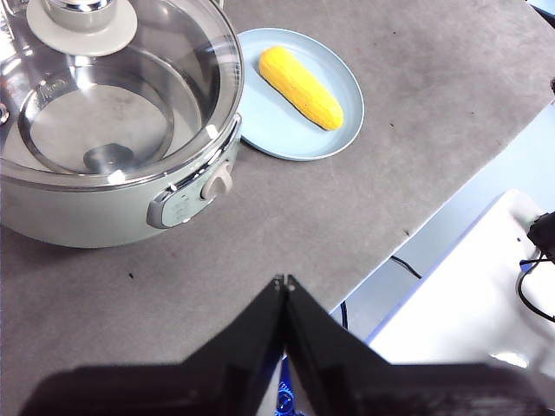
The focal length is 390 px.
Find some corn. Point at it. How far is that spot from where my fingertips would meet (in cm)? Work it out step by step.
Where the fingertips would meet: pixel (283, 287), depth: about 13.3 cm
Corn: pixel (280, 68), depth: about 48.7 cm
Ahead = object depth - fingertip depth = 48.7 - 13.3 = 35.4 cm
Right of the fingertips: about -0.4 cm
Down from the fingertips: about -19.9 cm
Distance = sqrt(ahead^2 + right^2 + down^2) = sqrt(35.4^2 + (-0.4)^2 + (-19.9)^2) = 40.6 cm
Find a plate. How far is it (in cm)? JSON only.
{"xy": [274, 127], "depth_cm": 48.1}
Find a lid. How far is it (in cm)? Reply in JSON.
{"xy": [122, 117], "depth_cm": 40.8}
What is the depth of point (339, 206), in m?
0.470
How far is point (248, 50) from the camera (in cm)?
51.4
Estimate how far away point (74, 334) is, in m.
0.343
